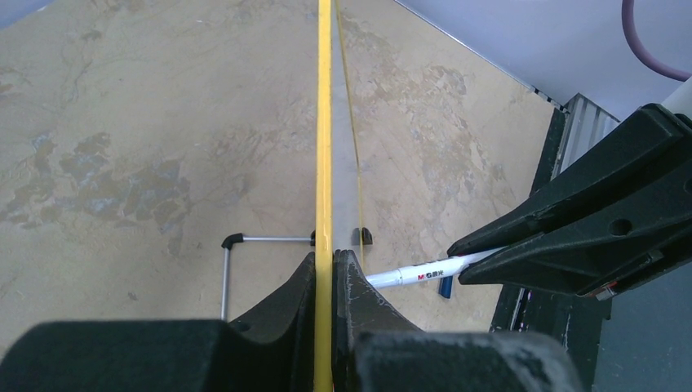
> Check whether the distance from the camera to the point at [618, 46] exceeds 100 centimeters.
no
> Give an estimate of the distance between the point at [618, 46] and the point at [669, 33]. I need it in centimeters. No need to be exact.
I get 6 centimeters.
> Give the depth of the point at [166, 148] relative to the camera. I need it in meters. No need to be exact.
The depth is 0.42 meters.
